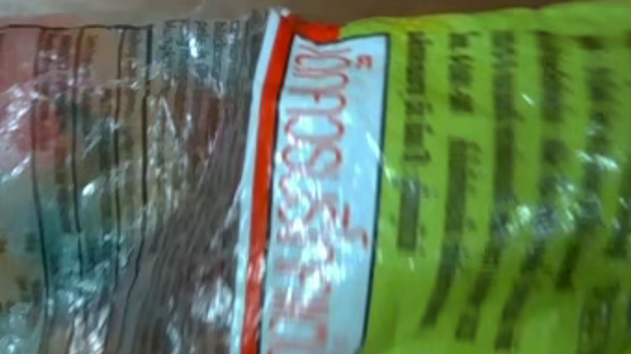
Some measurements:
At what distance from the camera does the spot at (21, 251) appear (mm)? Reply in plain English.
Approximately 89 mm.

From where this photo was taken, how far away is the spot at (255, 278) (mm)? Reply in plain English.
Around 81 mm.

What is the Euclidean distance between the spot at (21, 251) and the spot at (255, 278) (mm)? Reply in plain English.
Just about 38 mm.

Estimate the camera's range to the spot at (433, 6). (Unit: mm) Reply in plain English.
It's roughly 97 mm from the lens.

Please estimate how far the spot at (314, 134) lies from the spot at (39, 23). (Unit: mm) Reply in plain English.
Around 53 mm.

